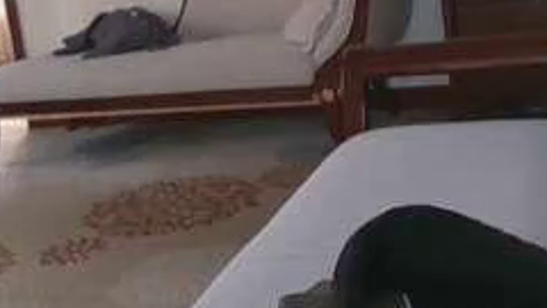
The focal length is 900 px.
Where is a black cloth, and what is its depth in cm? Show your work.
Location: (126, 30)
Opposite edges: (67, 38), (169, 25)
Size in the image = sqrt((169 - 67)^2 + (38 - 25)^2) = 103 px
Actual size: about 45.6 cm
Depth = focal length * actual size / size in the image = 900 * 45.6 / 103 = 398.4 cm
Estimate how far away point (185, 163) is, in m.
3.361
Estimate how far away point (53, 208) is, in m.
3.018
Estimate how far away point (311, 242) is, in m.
1.180
